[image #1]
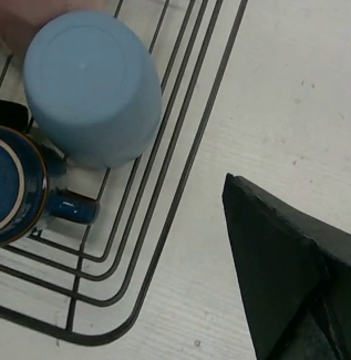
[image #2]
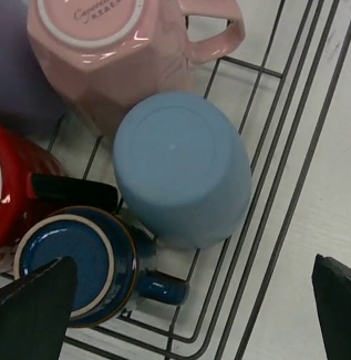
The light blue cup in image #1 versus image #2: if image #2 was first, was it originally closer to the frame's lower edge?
yes
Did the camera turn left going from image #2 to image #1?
no
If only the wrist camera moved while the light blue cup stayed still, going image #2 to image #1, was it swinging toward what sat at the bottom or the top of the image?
the bottom
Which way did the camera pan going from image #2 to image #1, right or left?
right
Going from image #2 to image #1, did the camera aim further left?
no
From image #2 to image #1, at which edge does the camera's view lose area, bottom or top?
top
